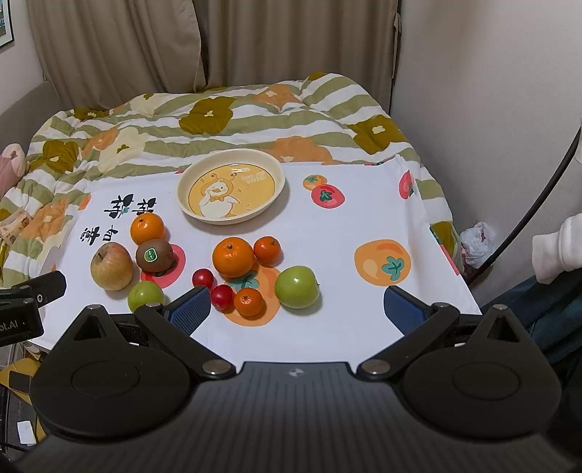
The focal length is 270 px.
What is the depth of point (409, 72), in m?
1.14
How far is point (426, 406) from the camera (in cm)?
4.0
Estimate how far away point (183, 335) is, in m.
0.07
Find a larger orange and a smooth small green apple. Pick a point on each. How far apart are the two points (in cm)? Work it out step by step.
Larger orange: pixel (233, 257), depth ≈ 35.4 cm
Smooth small green apple: pixel (295, 285), depth ≈ 31.9 cm
Difference in the image plane ≈ 8.8 cm
Depth difference = 35.4 − 31.9 = 3.5 cm
Distance = √(difference in the image plane² + depth difference²) = √(8.8² + 3.5²) = 9.5 cm
